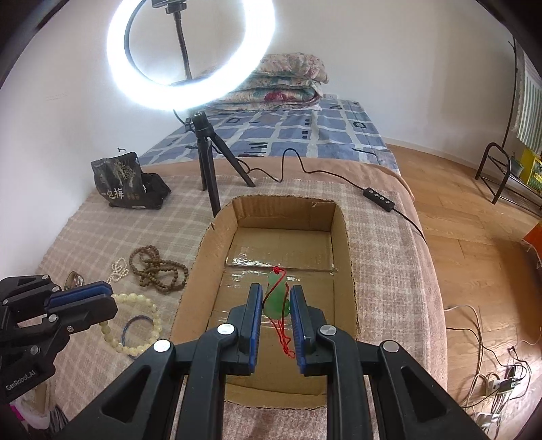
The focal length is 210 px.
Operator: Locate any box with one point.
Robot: (287, 209)
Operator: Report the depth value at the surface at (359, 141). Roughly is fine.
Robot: Roughly 63 cm
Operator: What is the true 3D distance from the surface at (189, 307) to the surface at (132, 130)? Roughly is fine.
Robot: Roughly 88 cm
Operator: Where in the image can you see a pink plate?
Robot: No pink plate in view
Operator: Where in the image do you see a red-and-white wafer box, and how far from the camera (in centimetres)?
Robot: Red-and-white wafer box not visible
